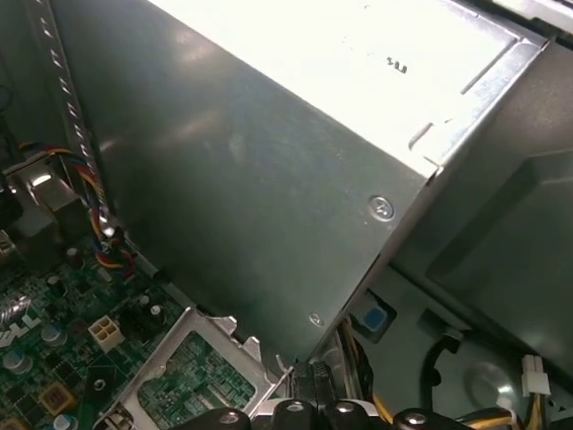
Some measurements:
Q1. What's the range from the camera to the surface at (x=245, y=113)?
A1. 10.0 centimeters.

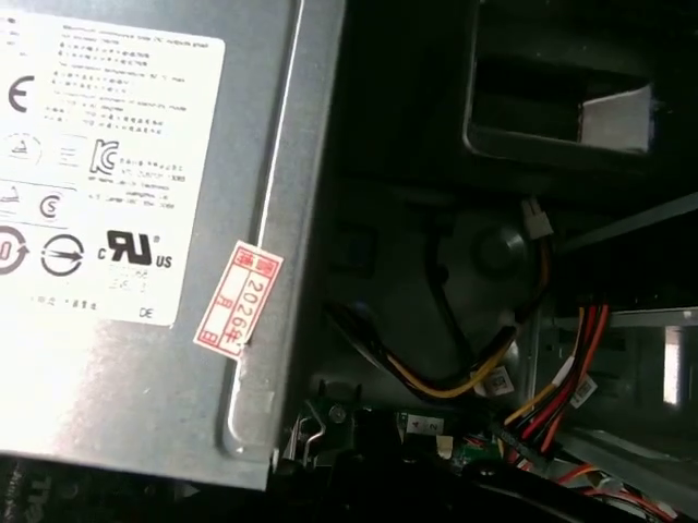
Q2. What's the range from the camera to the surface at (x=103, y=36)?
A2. 6.3 centimeters.

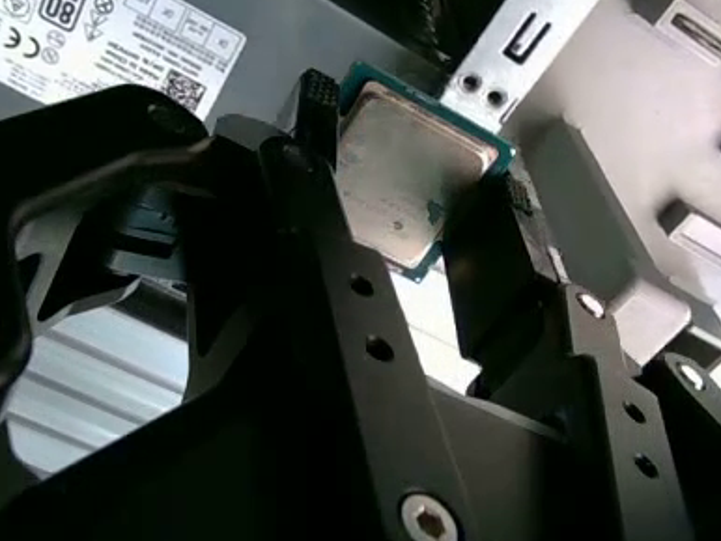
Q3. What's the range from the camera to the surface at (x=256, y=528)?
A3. 6.7 centimeters.

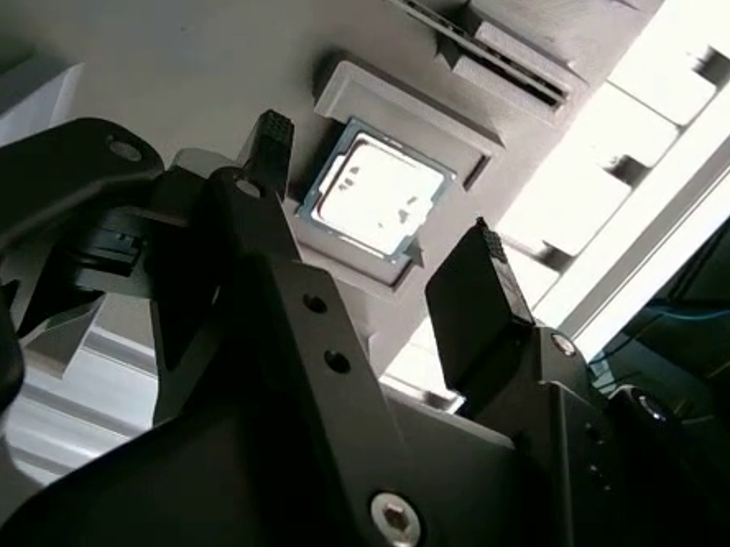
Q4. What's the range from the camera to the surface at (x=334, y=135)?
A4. 20.3 centimeters.

